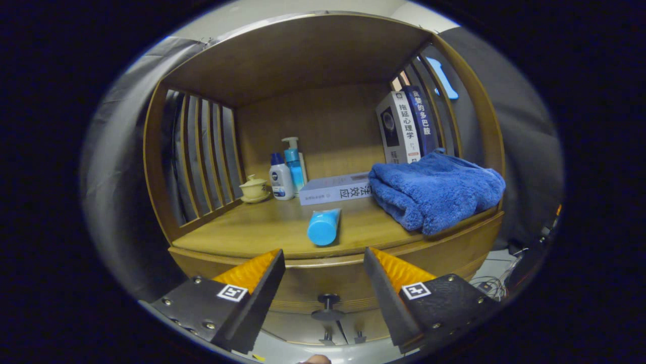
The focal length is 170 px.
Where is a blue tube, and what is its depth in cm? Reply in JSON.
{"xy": [323, 226], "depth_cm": 16.6}
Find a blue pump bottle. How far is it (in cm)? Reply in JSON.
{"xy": [293, 164], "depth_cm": 42.2}
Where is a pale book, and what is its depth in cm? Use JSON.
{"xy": [335, 189], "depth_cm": 33.4}
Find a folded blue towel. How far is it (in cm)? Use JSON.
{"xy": [436, 191], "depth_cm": 13.9}
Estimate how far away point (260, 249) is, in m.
0.178
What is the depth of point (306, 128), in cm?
47.5
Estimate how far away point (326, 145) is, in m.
0.483
